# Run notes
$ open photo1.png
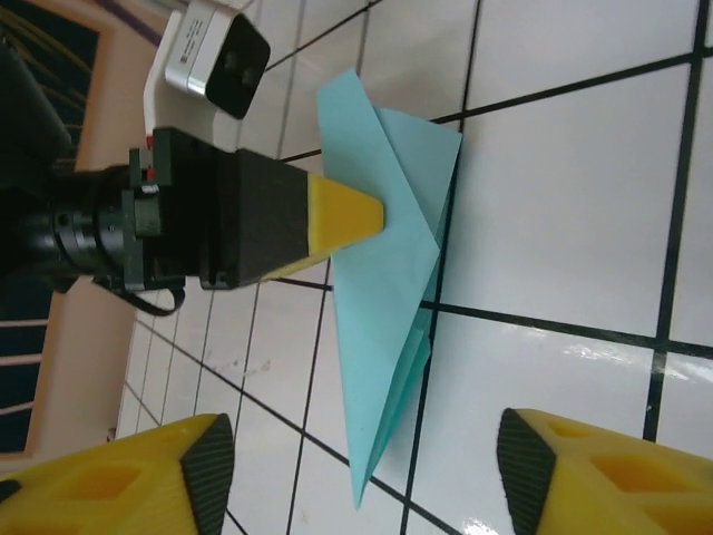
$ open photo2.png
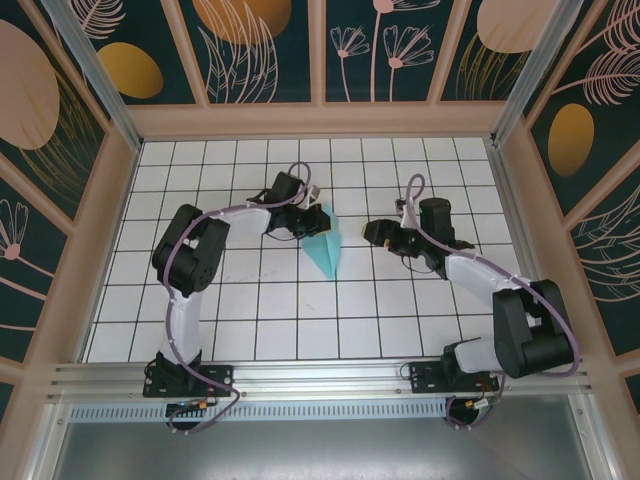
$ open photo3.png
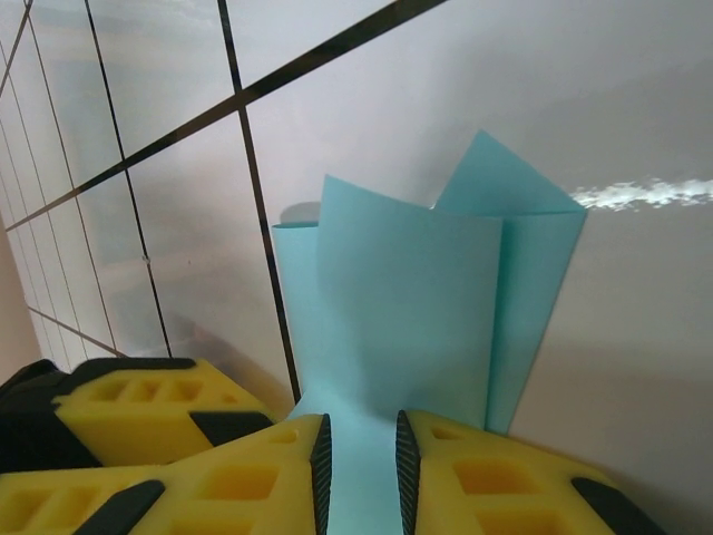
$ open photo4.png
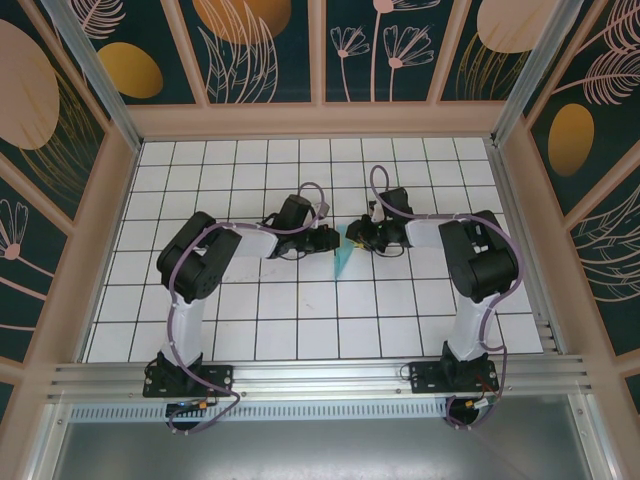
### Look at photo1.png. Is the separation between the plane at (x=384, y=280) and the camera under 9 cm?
no

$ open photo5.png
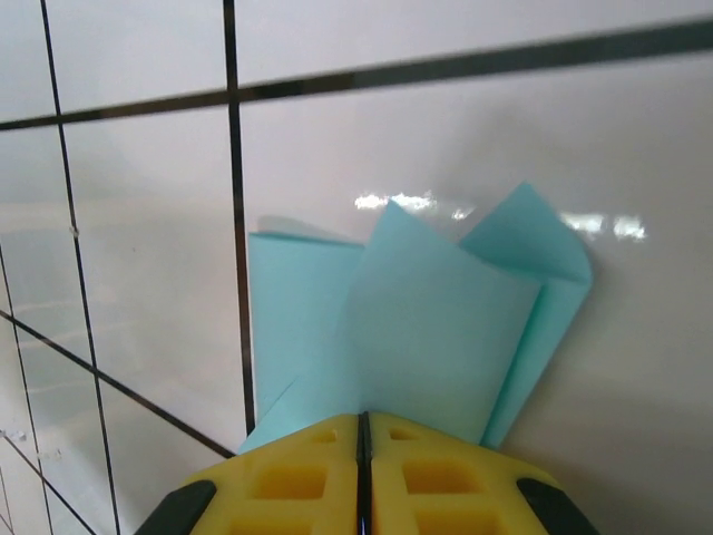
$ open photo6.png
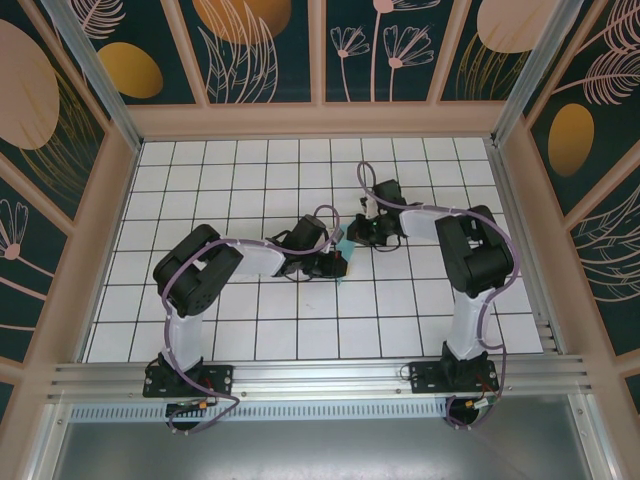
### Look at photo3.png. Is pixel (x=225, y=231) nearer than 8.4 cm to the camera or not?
no

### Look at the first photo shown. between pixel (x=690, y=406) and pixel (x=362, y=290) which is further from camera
pixel (x=362, y=290)

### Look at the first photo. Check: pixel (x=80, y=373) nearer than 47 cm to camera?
no

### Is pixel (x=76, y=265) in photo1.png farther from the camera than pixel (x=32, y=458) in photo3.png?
yes

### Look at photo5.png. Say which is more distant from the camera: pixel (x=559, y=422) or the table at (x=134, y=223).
table at (x=134, y=223)

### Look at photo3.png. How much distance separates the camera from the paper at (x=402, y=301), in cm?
8.6

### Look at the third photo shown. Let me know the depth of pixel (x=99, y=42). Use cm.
17.4

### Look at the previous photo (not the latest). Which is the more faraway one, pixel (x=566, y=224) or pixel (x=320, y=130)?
pixel (x=320, y=130)

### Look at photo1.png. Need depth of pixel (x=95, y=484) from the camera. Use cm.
6.9

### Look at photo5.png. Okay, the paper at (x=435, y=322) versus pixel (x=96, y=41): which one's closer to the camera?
paper at (x=435, y=322)

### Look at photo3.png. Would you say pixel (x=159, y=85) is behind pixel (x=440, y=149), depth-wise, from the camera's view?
yes

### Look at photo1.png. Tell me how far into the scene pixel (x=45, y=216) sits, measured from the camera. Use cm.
20.5

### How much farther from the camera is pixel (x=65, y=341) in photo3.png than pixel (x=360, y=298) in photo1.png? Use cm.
20.4

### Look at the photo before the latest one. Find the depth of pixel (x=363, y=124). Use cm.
8.1

